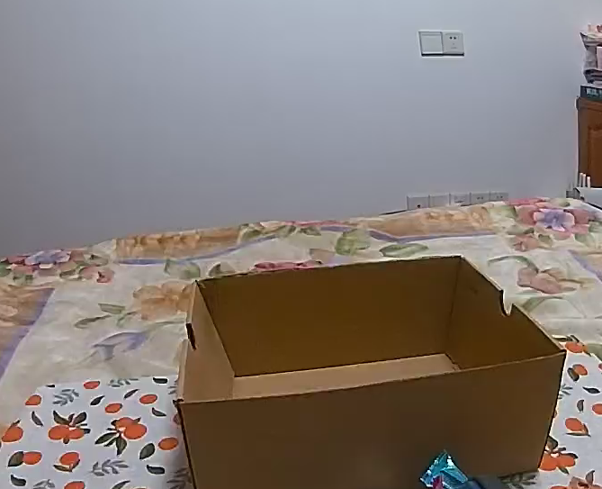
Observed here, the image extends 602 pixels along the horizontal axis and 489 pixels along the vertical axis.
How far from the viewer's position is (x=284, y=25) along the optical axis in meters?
1.825

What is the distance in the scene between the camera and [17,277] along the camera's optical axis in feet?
3.295

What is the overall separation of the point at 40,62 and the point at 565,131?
200.6 centimetres

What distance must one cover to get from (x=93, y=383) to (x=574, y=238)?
3.277 feet

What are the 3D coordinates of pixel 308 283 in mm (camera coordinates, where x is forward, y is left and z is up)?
(608, -8, -42)

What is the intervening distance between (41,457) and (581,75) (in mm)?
2262

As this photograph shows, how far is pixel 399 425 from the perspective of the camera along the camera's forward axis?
39.8 cm

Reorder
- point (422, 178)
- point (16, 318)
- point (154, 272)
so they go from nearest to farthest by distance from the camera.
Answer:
point (16, 318) → point (154, 272) → point (422, 178)

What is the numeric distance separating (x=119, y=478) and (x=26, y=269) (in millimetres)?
723

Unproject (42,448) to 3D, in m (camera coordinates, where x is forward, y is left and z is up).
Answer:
(0.504, 0.268, -0.209)

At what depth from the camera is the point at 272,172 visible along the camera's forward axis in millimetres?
1970

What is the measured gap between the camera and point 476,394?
39.9cm

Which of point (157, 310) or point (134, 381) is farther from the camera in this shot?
point (157, 310)

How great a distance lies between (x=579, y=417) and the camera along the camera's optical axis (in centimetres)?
51.4

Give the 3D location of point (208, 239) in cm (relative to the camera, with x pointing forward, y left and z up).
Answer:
(117.3, 19.7, 1.3)

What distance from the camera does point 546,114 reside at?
2.024 meters

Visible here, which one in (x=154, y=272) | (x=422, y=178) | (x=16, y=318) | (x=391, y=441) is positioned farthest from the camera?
(x=422, y=178)

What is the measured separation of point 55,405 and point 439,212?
0.916 m

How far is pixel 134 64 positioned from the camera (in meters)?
1.785

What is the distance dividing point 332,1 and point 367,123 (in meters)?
0.458

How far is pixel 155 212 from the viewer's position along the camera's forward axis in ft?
6.400

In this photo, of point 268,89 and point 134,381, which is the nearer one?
point 134,381

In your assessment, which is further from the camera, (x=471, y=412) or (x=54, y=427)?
(x=54, y=427)
